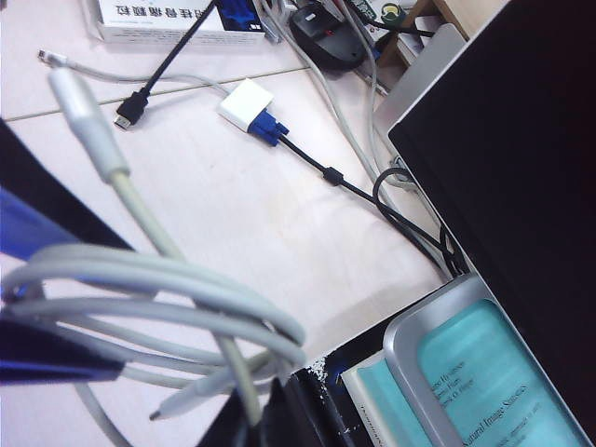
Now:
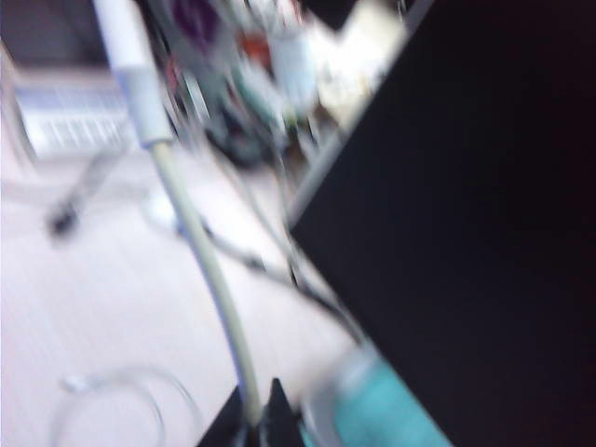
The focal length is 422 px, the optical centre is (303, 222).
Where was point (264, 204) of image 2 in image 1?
[349, 111]
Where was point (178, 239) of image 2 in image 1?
[253, 142]
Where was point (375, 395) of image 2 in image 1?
[469, 339]
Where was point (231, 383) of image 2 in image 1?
[302, 302]
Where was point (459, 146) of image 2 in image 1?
out of view
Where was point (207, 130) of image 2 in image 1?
[292, 18]
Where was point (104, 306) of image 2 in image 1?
[174, 206]
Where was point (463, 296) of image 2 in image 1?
out of view
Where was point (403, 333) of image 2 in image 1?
[539, 278]
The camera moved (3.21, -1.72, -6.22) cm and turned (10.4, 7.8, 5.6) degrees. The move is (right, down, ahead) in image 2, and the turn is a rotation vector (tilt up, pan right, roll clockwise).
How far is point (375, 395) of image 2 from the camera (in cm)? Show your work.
In image 1: (469, 339)
Lens distortion: small
Corrected for the turn = (469, 339) rotated by (-10.4, -7.8, -5.6) degrees = (428, 404)
Disparity in x = 428 - 375 = 53 px
Pixels from centre = 428 - 303 = 125 px
Depth = (focal length * move right - pixels from centre * move ahead) / disparity = (422 * 3.21 - 125 * (-6.22)) / 53 = (1354.62 - (-777.5)) / 53 = 2132.12 / 53 = 40.2 cm
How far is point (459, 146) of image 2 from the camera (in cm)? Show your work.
In image 1: out of view, so can't triangulate
Depth by eye ~ 23.7 cm
